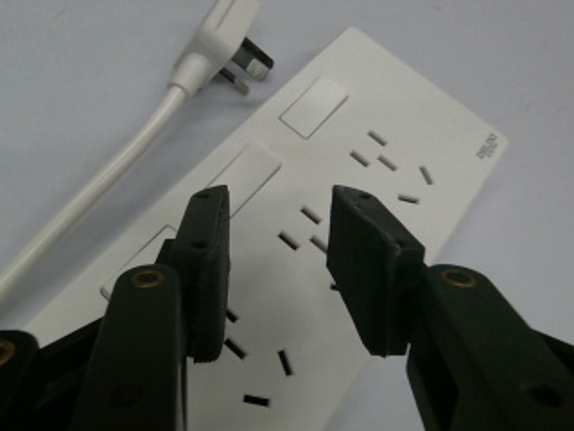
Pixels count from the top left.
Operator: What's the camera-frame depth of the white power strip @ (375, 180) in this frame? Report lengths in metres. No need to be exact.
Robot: 0.15
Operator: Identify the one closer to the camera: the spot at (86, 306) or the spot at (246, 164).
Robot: spot at (86, 306)
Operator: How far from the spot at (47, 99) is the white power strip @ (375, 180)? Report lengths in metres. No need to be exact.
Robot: 0.14
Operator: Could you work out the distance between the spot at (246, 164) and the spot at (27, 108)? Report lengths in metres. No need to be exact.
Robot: 0.10
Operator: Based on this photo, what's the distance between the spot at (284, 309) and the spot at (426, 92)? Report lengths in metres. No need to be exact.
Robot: 0.11
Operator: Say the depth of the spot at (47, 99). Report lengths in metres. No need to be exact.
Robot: 0.16
